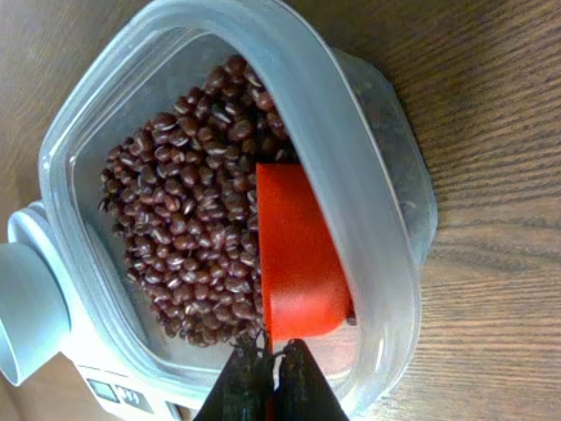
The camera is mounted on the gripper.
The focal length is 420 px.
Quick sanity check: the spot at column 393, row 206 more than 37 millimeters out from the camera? yes
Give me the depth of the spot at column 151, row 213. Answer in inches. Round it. ~7 inches
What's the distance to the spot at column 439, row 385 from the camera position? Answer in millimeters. ~169 millimeters
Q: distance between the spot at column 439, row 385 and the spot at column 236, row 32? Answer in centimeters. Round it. ~15 centimeters
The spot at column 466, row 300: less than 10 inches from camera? yes
